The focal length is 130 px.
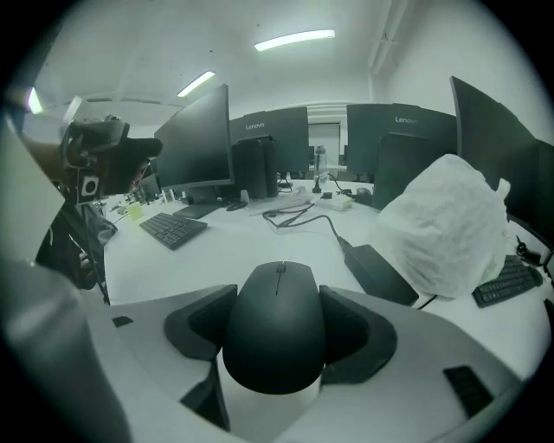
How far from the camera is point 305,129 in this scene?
1.780ft

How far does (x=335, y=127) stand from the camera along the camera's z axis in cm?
261.1

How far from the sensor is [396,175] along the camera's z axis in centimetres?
30.6

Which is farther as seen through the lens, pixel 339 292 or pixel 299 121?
pixel 299 121

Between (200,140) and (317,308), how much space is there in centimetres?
53.1

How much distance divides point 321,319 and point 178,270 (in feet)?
0.915

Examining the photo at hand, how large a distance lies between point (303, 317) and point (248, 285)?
0.182 ft

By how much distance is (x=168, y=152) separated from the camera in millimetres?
448

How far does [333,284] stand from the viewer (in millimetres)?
184

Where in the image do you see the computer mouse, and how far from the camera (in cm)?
[274,325], 7.4 cm

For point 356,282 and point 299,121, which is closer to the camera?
point 356,282

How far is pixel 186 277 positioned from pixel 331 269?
0.886ft

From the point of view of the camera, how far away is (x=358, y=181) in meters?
2.172

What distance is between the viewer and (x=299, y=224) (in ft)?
1.093

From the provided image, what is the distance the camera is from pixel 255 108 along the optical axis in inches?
103.55

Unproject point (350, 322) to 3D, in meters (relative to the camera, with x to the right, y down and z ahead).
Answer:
(0.043, 0.059, 0.060)

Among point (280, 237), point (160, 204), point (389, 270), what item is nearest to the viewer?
point (389, 270)

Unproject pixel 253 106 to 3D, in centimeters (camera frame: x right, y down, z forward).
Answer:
(-61.6, -291.4, 262.4)
